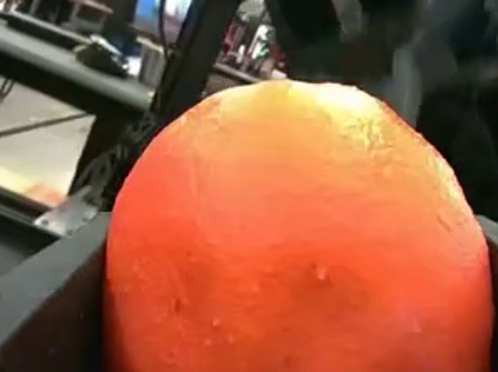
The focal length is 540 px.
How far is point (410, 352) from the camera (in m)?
0.07
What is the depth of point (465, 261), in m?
0.08
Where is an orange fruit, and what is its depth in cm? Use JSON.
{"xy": [299, 282], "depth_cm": 7.5}
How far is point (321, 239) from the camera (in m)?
0.08
